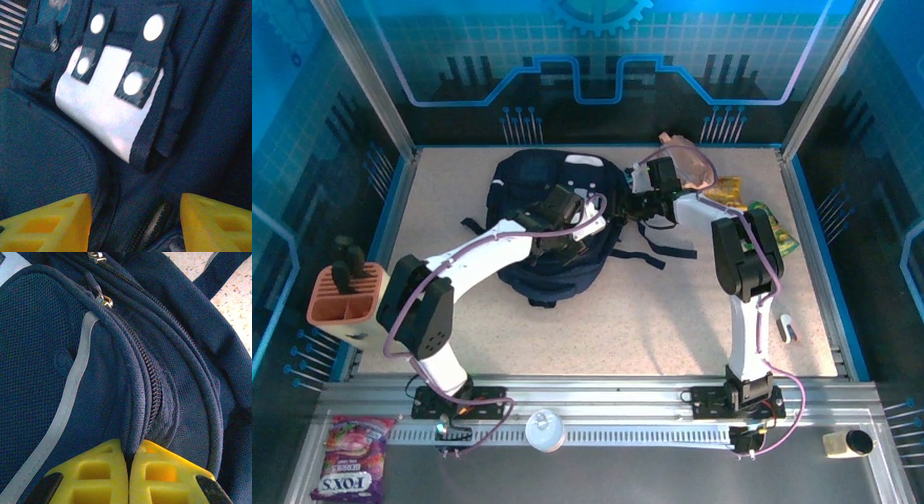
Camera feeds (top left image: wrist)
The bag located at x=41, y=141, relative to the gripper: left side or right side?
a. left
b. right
a
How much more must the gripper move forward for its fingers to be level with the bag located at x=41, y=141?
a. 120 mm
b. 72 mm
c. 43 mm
b
